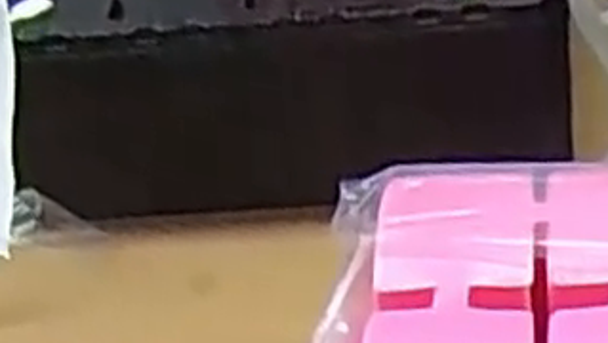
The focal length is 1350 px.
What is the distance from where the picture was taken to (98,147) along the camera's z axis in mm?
793

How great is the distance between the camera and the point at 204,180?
2.564 feet

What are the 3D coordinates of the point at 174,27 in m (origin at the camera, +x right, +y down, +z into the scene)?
(-0.072, -0.081, 0.761)

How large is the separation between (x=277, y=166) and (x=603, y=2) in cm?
30.8

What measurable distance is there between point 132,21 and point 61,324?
17.8 cm

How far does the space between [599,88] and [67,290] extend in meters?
0.367

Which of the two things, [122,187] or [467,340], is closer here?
[467,340]

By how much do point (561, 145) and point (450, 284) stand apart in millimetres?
215

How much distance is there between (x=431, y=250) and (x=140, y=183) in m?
0.232

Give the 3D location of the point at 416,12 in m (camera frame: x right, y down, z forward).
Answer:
(0.062, -0.088, 0.740)

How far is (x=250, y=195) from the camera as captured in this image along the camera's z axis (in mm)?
782

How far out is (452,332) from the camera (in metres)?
0.582

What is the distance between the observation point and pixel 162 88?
771 millimetres

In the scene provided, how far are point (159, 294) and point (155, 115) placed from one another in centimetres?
10.4

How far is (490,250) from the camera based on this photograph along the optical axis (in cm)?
62.1

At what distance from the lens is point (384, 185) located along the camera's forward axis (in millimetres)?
665

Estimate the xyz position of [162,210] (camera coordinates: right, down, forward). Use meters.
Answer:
(-0.084, 0.023, 0.809)

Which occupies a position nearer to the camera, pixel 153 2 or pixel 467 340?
pixel 467 340

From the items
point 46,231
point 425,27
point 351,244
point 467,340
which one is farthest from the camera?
point 46,231

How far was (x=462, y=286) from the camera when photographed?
1.995 feet

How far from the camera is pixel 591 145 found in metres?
0.836

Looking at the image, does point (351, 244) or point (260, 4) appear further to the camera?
point (260, 4)

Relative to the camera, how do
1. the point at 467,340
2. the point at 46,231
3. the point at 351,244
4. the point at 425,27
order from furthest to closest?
the point at 46,231
the point at 425,27
the point at 351,244
the point at 467,340
